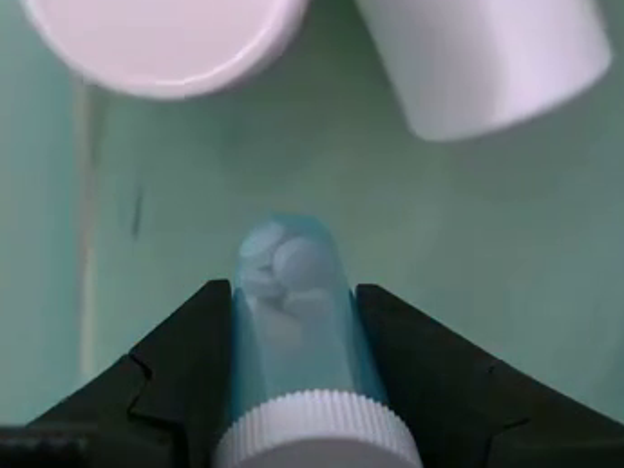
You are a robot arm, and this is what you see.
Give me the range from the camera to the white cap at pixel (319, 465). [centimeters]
I'd estimate 6.6 cm.
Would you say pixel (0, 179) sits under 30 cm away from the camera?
yes
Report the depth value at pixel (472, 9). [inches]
Roughly 4.0 in from the viewpoint.
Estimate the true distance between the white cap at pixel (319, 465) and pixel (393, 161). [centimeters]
The distance is about 9.9 cm.
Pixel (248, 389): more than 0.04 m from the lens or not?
yes
